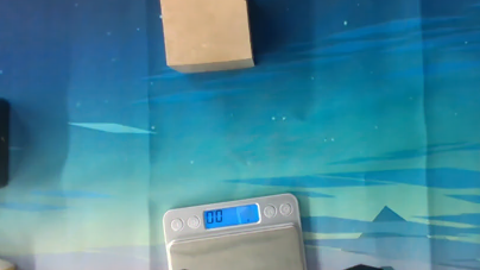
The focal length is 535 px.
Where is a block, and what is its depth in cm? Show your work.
Pixel: (208, 22)
Opposite edges: (163, 27), (247, 19)
Size in the image = √((247 - 163)² + (27 - 19)²) = 84 px
Actual size ≈ 5.9 cm
Distance = focal length × actual size / size in the image = 535 × 5.9 / 84 = 37.6 cm
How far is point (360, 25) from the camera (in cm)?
42.9
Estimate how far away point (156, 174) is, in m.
0.425
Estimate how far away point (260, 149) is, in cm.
42.7
